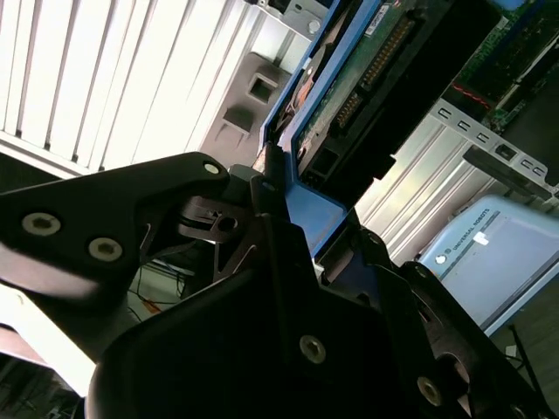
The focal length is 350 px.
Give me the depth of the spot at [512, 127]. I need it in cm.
44.0 cm
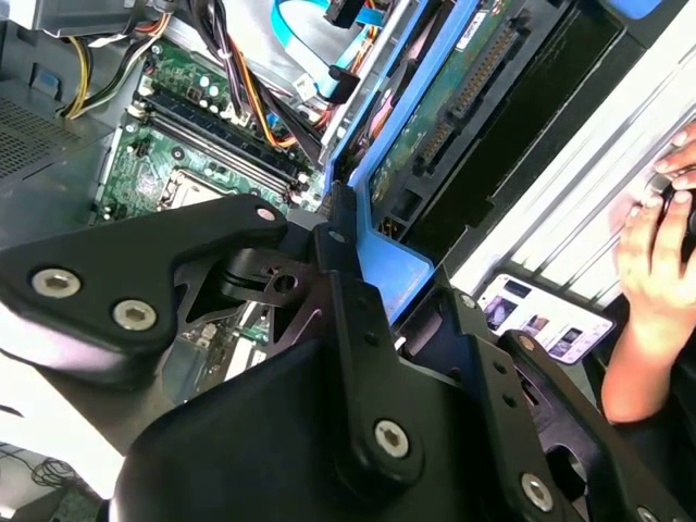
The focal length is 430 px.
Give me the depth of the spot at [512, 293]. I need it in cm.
45.2 cm
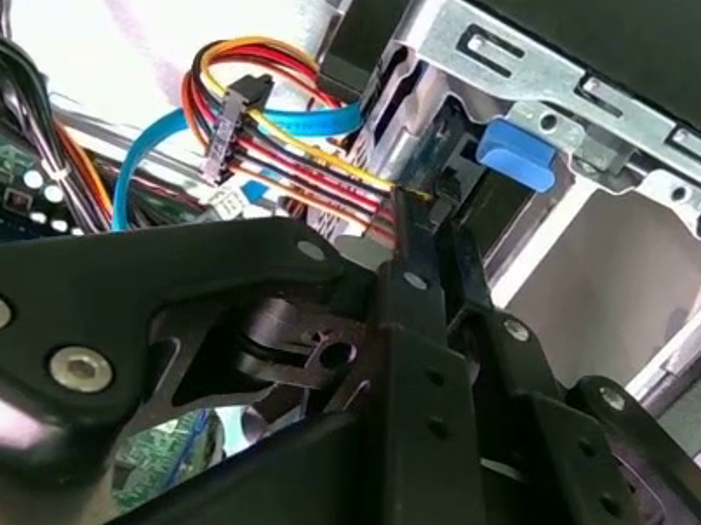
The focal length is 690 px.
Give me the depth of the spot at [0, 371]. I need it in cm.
6.8 cm
